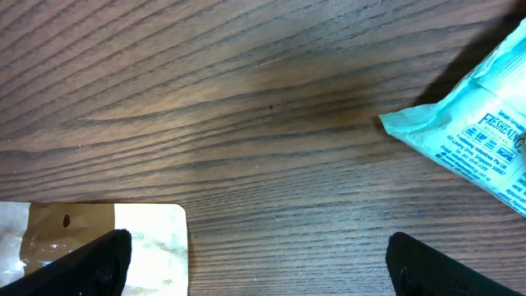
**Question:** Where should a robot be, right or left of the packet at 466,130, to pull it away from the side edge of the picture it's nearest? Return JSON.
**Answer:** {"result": "left"}

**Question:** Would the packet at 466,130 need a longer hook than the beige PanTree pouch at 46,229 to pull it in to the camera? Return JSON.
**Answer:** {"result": "no"}

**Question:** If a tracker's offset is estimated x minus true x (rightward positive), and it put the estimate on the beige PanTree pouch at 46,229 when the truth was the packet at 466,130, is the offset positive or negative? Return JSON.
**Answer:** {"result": "negative"}

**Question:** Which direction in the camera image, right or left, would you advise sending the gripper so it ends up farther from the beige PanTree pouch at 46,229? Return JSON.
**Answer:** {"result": "right"}

